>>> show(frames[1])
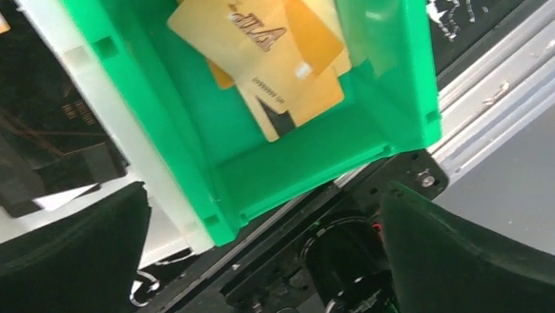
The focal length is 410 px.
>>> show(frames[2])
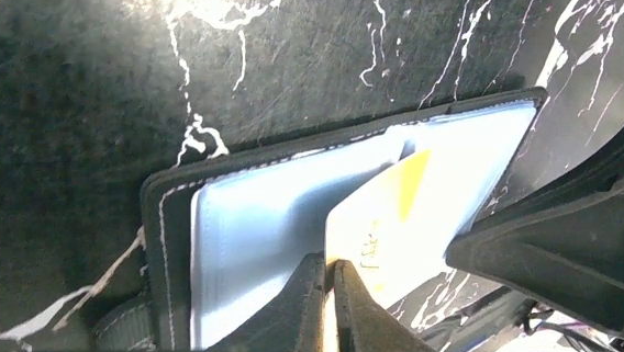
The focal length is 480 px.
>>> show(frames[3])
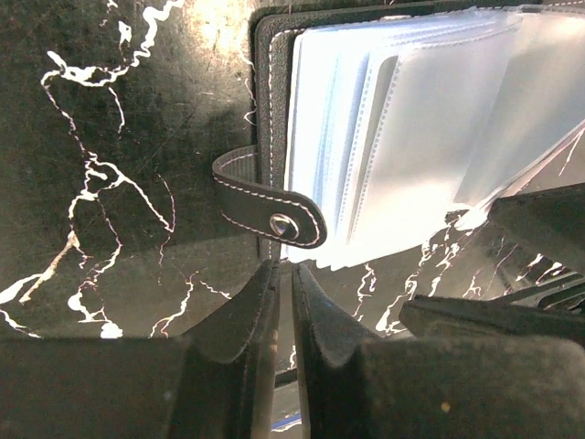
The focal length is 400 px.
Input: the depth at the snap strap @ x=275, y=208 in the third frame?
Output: 12 centimetres
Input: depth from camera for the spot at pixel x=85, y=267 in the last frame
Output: 14 centimetres
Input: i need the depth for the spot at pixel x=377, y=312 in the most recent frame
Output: 26 centimetres
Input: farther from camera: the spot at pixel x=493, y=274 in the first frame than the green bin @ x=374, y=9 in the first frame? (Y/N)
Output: N
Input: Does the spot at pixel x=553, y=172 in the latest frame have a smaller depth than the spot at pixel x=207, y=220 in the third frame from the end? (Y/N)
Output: N
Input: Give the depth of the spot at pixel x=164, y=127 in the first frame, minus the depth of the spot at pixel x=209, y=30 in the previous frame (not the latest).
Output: 6 centimetres
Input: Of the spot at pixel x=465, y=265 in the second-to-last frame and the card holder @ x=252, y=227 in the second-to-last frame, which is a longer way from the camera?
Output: The spot at pixel x=465, y=265 in the second-to-last frame
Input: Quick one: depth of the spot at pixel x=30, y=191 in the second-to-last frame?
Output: 10 centimetres
